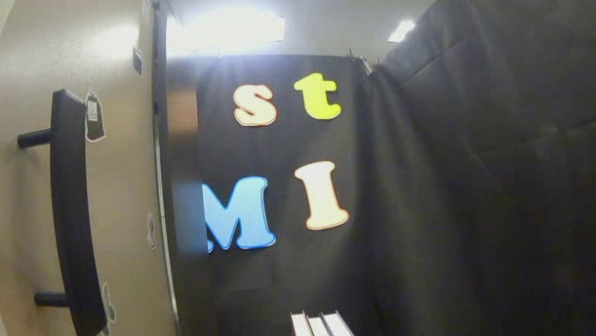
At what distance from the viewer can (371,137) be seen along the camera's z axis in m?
0.467

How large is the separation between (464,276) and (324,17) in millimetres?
1126

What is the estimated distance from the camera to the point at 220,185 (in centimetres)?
41.5

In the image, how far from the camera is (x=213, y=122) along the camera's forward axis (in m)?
0.447

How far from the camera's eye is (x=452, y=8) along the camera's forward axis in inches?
11.57

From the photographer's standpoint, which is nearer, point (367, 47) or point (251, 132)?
point (251, 132)

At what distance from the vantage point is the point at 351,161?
458 millimetres

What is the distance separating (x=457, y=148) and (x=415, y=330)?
9.56 inches

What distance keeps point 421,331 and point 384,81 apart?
407 mm

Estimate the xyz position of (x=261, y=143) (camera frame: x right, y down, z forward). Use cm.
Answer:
(-5.1, -4.1, 44.9)

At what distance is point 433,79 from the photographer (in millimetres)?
357

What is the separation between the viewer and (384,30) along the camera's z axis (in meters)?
1.183

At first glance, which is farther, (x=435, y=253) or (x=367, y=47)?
(x=367, y=47)

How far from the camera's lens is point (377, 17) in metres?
1.096

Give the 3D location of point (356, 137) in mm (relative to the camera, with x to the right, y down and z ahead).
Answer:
(91, -55, 477)

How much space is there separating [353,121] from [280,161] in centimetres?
14.4

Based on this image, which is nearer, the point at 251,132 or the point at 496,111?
the point at 496,111

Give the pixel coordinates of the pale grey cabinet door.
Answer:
[43, 174]
